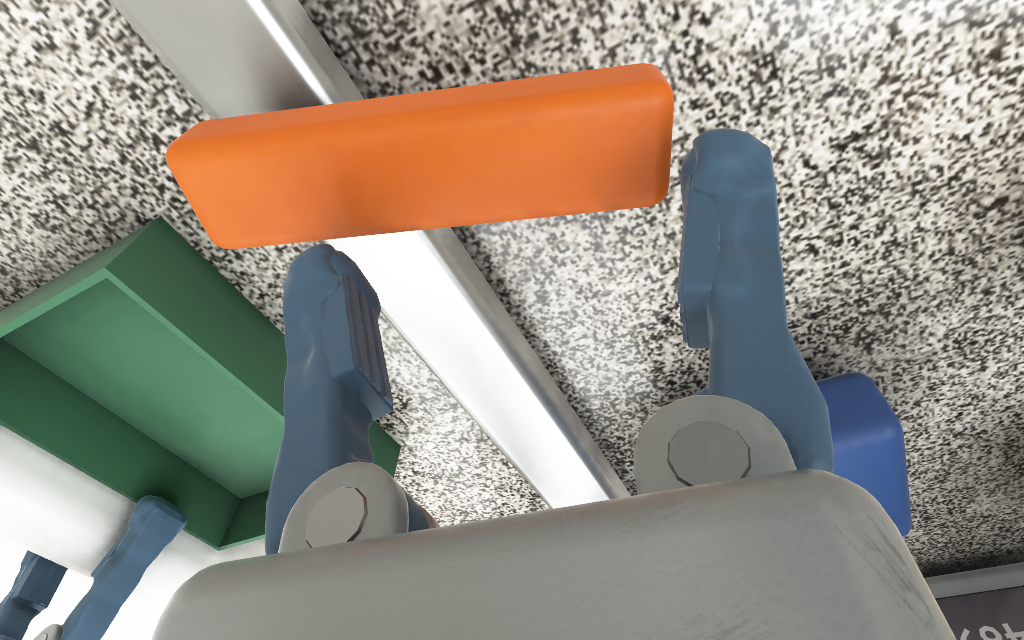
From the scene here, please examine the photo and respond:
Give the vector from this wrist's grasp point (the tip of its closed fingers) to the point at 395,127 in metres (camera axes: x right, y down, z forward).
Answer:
(-0.027, -0.022, -0.002)

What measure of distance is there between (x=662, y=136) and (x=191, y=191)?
4.42 inches

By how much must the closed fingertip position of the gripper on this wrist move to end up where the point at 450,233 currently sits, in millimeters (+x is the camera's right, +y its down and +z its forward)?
(-23, -11, 76)

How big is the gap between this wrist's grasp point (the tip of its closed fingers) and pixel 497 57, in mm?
75

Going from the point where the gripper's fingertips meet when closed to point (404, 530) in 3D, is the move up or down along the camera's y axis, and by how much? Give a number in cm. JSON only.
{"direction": "down", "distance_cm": 4.9}

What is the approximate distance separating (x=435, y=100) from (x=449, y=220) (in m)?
0.028

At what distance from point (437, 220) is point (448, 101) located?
1.09 inches

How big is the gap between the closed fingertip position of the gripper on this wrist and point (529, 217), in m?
0.013

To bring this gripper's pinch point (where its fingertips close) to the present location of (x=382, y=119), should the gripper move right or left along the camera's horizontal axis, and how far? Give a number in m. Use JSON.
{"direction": "left", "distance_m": 0.030}

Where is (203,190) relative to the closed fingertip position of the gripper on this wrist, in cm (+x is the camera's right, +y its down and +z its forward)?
(-7.5, -1.1, 0.8)

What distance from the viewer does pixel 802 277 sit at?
8.44 inches

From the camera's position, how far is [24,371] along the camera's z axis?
0.249m

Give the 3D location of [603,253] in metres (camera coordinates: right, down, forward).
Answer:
(0.036, -0.026, 0.210)

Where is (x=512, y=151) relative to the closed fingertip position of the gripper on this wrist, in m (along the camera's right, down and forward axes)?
(0.000, -0.017, -0.001)

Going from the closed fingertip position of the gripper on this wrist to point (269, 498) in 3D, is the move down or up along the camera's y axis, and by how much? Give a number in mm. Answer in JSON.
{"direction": "down", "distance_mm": 48}

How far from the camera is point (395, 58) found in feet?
0.547

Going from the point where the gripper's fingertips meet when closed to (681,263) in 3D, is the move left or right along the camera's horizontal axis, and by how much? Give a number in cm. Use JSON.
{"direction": "right", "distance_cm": 2.8}

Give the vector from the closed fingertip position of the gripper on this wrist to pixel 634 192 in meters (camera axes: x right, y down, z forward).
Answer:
(0.028, -0.009, 0.005)

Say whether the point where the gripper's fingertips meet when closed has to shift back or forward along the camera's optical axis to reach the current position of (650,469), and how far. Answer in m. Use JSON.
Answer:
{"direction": "back", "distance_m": 0.057}

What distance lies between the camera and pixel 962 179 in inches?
7.32
